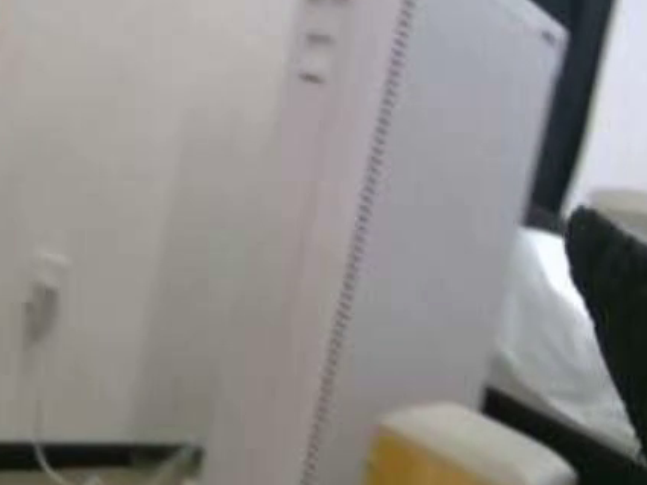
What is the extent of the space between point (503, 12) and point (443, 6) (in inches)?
5.86

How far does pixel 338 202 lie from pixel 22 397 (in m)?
0.759

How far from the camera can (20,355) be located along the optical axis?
1.465 metres

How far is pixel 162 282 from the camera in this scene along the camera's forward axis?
1700 mm

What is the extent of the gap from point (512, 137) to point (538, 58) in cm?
11.7

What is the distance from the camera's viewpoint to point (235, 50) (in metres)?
1.730

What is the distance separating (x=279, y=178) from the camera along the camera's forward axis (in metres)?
1.342

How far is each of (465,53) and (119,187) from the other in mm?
750

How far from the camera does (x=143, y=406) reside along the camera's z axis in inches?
68.24

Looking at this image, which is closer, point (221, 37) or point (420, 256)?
point (420, 256)

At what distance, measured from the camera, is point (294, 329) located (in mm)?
1294

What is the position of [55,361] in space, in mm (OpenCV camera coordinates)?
(-578, 192, 1531)

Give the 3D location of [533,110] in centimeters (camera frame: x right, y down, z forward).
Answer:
(37.6, -18.2, 141.7)

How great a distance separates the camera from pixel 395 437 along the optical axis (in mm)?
1020

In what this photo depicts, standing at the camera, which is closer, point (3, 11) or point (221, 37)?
point (3, 11)

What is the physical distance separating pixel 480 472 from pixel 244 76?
1.025 meters

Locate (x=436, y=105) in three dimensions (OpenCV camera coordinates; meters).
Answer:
(0.179, -0.169, 1.251)

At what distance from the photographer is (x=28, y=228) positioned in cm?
142.5

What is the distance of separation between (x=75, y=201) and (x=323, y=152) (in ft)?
1.848

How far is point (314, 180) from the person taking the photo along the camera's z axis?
1.282 metres
